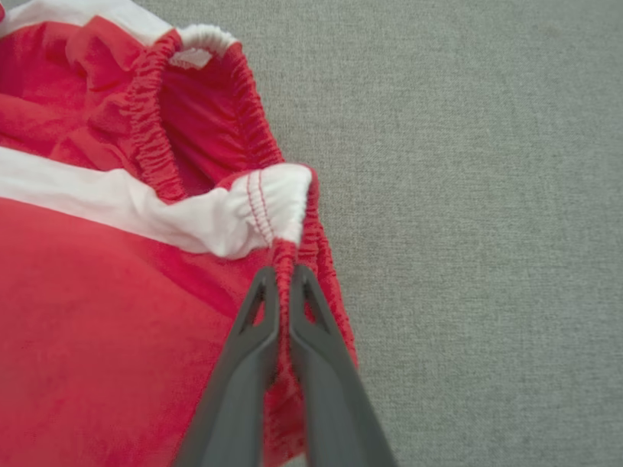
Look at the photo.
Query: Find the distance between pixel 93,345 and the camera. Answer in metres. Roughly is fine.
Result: 0.10 metres
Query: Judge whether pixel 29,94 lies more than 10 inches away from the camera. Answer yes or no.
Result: No
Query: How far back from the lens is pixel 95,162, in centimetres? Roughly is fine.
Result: 13 centimetres
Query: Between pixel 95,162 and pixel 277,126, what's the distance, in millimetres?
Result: 81 millimetres
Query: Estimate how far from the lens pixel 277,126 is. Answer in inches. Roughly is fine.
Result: 7 inches
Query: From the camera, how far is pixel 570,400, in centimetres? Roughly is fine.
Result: 15 centimetres
